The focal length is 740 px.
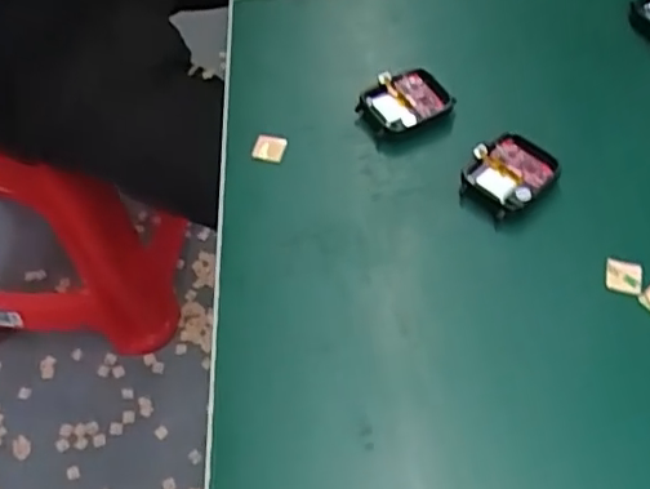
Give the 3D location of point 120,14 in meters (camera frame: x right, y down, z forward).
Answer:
(-0.189, -0.213, 0.692)

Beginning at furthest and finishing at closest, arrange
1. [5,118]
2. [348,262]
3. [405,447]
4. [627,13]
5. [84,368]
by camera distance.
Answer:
1. [84,368]
2. [5,118]
3. [627,13]
4. [348,262]
5. [405,447]

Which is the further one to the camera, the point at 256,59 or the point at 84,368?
the point at 84,368

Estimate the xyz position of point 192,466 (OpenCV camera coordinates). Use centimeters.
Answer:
(-17.9, 30.1, 102.3)

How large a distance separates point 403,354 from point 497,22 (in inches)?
9.50

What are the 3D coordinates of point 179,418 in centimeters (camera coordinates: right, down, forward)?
(-20.4, 24.6, 106.3)

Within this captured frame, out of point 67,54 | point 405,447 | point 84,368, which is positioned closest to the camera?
point 405,447

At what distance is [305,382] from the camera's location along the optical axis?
314 mm

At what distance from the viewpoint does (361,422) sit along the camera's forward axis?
0.998 feet

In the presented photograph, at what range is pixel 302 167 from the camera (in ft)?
1.271

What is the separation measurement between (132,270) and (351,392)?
2.750 ft

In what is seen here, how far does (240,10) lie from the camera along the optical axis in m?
0.454

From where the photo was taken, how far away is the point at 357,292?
337 millimetres

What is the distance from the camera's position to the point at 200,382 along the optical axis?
3.587ft

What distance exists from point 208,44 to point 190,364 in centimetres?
46.3

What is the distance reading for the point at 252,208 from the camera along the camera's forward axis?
37.0 centimetres

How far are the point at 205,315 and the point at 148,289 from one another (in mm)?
93

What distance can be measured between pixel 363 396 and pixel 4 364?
3.150 feet

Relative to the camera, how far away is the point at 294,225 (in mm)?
357

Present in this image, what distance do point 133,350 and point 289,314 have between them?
0.842 m

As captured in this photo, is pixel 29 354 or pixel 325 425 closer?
pixel 325 425

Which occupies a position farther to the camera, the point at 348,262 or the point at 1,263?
the point at 1,263

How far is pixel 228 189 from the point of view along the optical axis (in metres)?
0.381
